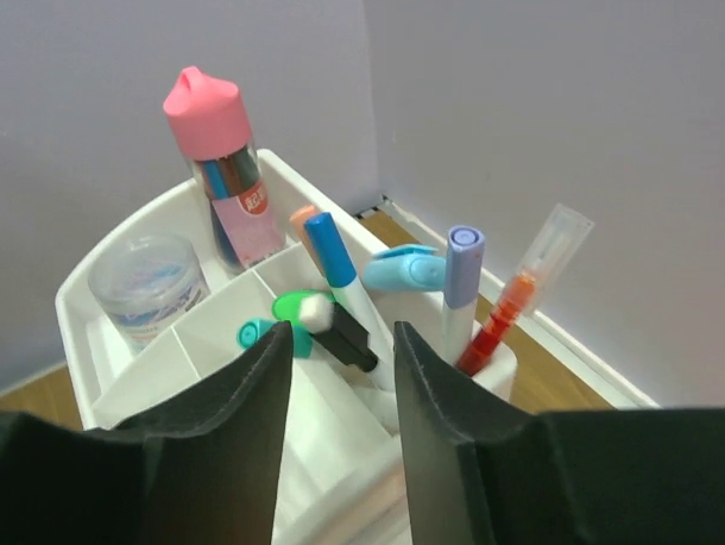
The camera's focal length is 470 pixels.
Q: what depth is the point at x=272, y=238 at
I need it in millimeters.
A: around 308 millimeters
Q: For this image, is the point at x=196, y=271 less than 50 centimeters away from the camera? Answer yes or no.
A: yes
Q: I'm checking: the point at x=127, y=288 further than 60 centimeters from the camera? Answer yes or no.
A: no
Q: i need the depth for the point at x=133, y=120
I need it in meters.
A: around 0.487 meters
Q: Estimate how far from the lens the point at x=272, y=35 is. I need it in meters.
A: around 0.519 meters
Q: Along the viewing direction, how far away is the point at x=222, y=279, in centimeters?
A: around 32.3 centimeters
